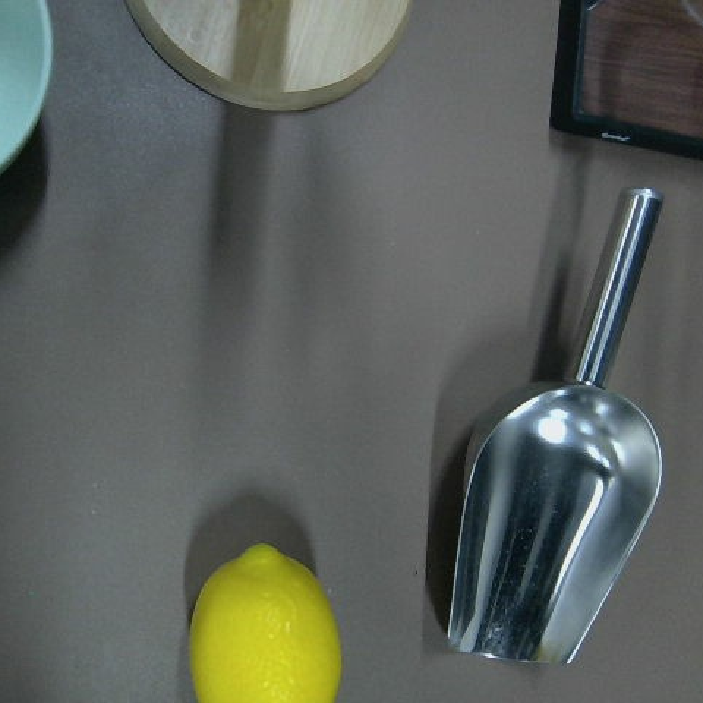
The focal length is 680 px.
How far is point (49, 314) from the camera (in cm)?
31.3
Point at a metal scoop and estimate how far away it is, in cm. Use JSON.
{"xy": [564, 454], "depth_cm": 32.5}
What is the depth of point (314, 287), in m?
0.338
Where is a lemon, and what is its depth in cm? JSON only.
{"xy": [264, 629], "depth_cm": 26.8}
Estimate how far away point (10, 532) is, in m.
0.307
